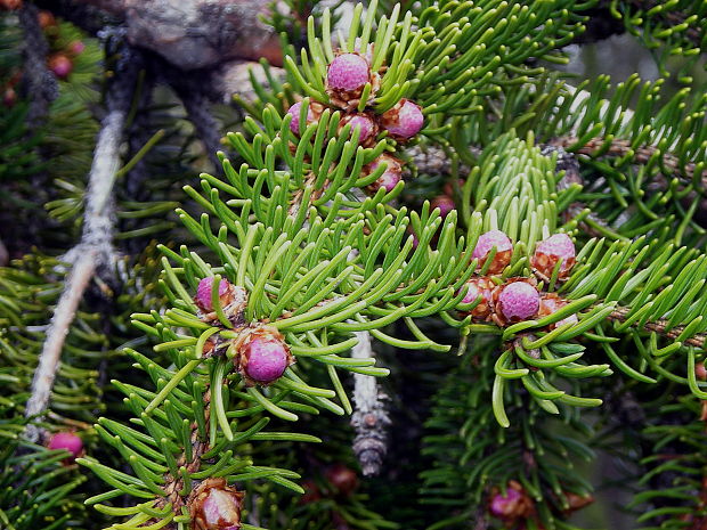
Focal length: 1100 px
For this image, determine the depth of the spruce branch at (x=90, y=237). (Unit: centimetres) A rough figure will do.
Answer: 26 cm
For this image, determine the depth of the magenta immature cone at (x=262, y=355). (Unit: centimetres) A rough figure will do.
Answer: 17 cm
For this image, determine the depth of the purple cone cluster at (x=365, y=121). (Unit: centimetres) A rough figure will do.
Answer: 20 cm
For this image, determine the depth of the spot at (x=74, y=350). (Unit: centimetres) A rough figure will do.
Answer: 25 cm
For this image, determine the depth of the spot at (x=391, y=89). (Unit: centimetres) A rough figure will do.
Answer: 20 cm
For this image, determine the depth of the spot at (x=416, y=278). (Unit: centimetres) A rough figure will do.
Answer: 19 cm
